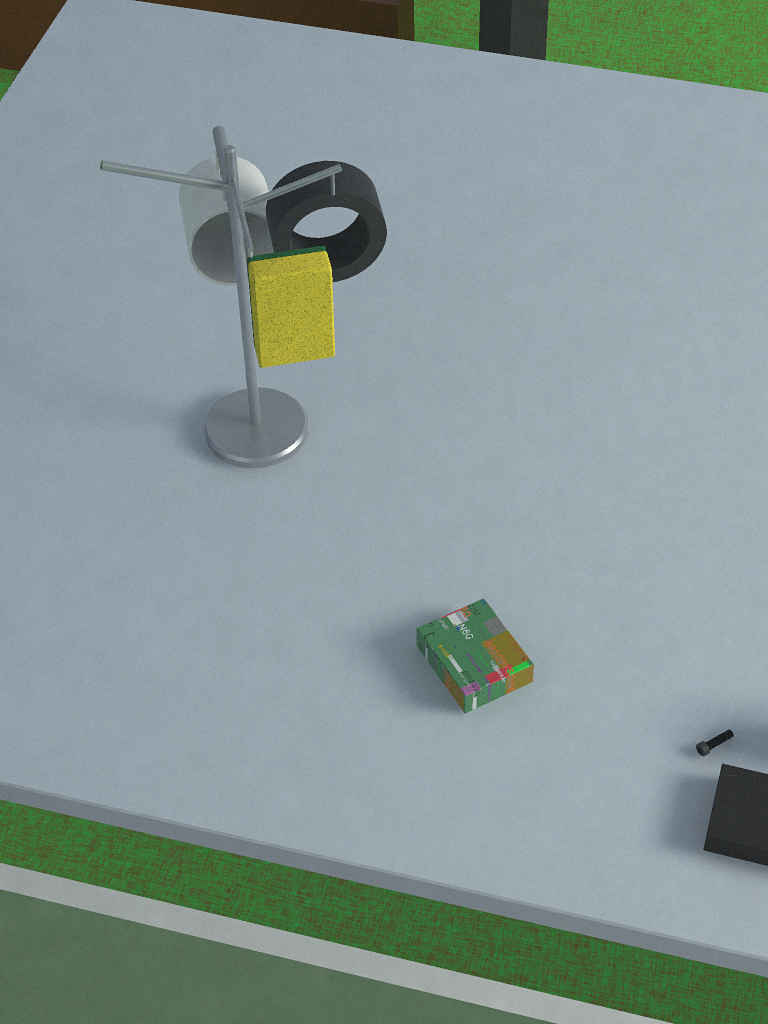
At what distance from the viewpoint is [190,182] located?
169.6 cm

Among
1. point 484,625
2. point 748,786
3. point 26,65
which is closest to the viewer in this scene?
point 748,786

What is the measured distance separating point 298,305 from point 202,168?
29.3 centimetres

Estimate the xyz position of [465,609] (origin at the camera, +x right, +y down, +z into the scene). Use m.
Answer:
(0.075, 0.090, 1.758)

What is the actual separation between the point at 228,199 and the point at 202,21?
794 millimetres

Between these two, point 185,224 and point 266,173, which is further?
point 266,173

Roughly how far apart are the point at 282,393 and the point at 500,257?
0.323 metres

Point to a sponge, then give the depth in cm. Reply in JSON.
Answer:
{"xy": [292, 306], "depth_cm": 163.9}

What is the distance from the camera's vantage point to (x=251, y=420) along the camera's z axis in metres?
1.933

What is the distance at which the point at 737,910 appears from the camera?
158.0cm

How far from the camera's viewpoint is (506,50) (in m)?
3.234

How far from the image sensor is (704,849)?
63.60 inches

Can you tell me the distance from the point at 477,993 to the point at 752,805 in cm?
41.3

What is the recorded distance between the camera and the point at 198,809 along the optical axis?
165.3 centimetres

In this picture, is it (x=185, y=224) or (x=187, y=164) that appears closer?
(x=185, y=224)

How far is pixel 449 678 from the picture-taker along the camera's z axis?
171.5 cm

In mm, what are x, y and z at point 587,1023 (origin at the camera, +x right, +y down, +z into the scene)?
(137, 343, 1283)

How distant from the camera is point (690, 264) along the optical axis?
2.110 meters
